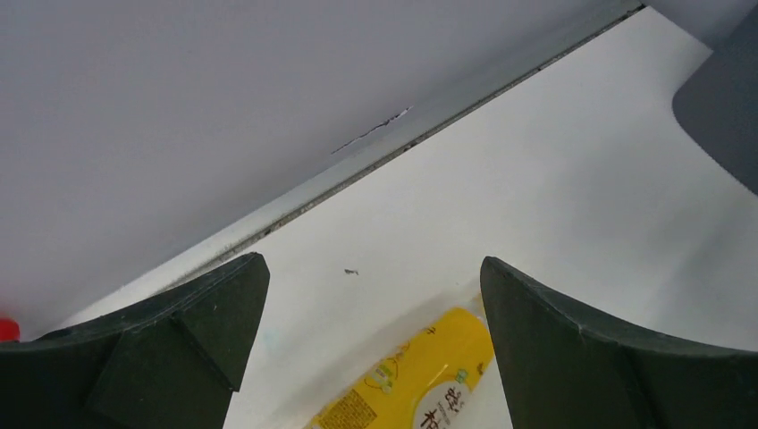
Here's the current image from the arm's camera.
sideways alignment to the yellow bottle at x=420, y=385 ... 3cm right.
sensor-to-yellow bottle at x=420, y=385 distance ... 24cm.
